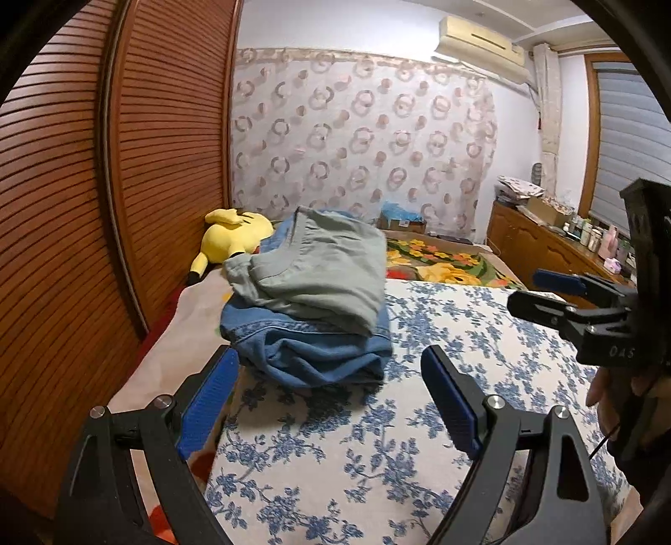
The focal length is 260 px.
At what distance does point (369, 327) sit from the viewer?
0.21 m

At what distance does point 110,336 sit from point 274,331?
0.59m

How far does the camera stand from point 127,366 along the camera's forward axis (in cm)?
53.2

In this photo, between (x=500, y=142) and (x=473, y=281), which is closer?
(x=473, y=281)

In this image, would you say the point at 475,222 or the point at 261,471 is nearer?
the point at 261,471

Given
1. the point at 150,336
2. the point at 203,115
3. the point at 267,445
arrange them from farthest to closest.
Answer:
1. the point at 203,115
2. the point at 150,336
3. the point at 267,445

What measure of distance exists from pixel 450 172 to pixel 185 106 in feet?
6.29

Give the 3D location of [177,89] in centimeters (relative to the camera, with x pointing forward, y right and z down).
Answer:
(53.3, -47.3, -60.3)

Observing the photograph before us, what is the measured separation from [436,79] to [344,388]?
2258 millimetres

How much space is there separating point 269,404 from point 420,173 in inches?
81.21

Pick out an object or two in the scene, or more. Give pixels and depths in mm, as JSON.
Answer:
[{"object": "grey-green pants", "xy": [318, 276], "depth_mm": 247}, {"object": "white sheet", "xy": [377, 461], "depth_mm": 180}, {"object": "yellow plush toy", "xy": [235, 239], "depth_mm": 877}]

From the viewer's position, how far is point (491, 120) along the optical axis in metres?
1.54

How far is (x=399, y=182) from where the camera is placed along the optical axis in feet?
6.27

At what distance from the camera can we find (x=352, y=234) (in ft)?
1.21

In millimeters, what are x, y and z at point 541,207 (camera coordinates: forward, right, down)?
(1358, 1553, -545)

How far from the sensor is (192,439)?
0.06 metres

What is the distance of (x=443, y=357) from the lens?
9.5 centimetres

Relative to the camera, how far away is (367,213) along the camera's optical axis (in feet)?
6.71
